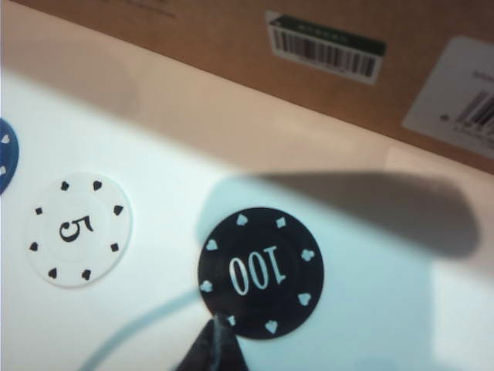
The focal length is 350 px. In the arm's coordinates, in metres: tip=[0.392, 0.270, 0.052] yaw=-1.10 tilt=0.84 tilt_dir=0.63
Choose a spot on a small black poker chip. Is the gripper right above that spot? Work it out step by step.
Small black poker chip: at (261, 270)
Going straight down, the gripper lands at: (227, 318)
Offset right in the image ≈ 0.010 m
Offset up in the image ≈ 0.014 m
Image right, in the arm's axes = (cos(yaw), sin(yaw)) = (cos(-1.10), sin(-1.10)) = (0.454, -0.891)
Image up, in the arm's axes = (-sin(yaw), cos(yaw)) = (0.891, 0.454)
Move = offset right * image right + offset up * image up = 0.010 * (0.454, -0.891) + 0.014 * (0.891, 0.454) = (0.017, -0.003) m
Goal = tip + move = (0.392, 0.270) + (0.017, -0.003) = (0.409, 0.267) m
Distance to move = sqrt(0.017^2 + (-0.003)^2) = 0.017 m
Lined up (within 0.02 m)? 0.017 < 0.02, so yes
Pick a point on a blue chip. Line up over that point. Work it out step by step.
Blue chip: at (9, 144)
Going straight down, the gripper lands at: (227, 318)
Offset right in the image ≈ -0.085 m
Offset up in the image ≈ 0.058 m
Image right, in the arm's axes = (cos(yaw), sin(yaw)) = (cos(-1.10), sin(-1.10)) = (0.454, -0.891)
Image up, in the arm's axes = (-sin(yaw), cos(yaw)) = (0.891, 0.454)
Move = offset right * image right + offset up * image up = -0.085 * (0.454, -0.891) + 0.058 * (0.891, 0.454) = (0.013, 0.102) m
Goal = tip + move = (0.392, 0.270) + (0.013, 0.102) = (0.405, 0.372) m
Distance to move = sqrt(0.013^2 + 0.102^2) = 0.103 m
Already lined up (within 0.02 m)? 0.103 >= 0.02, so no
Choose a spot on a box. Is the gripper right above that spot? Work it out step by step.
Box: at (402, 69)
Going straight down, the gripper lands at: (227, 318)
Offset right in the image ≈ 0.046 m
Offset up in the image ≈ 0.055 m
Image right, in the arm's axes = (cos(yaw), sin(yaw)) = (cos(-1.10), sin(-1.10)) = (0.454, -0.891)
Image up, in the arm's axes = (-sin(yaw), cos(yaw)) = (0.891, 0.454)
Move = offset right * image right + offset up * image up = 0.046 * (0.454, -0.891) + 0.055 * (0.891, 0.454) = (0.070, -0.016) m
Goal = tip + move = (0.392, 0.270) + (0.070, -0.016) = (0.462, 0.254) m
Distance to move = sqrt(0.070^2 + (-0.016)^2) = 0.072 m
Lined up (within 0.02 m)? 0.072 >= 0.02, so no
